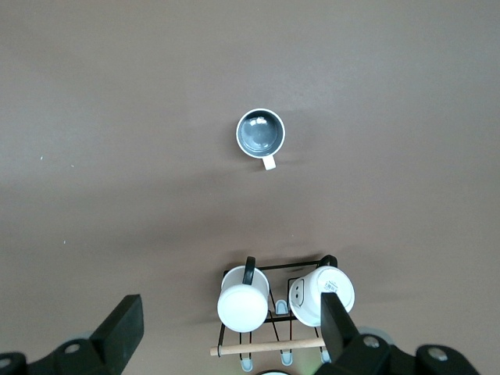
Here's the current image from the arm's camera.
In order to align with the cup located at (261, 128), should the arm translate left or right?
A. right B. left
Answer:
A. right
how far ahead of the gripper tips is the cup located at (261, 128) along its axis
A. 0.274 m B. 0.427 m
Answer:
B. 0.427 m
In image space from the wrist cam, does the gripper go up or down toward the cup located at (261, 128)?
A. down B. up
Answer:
B. up
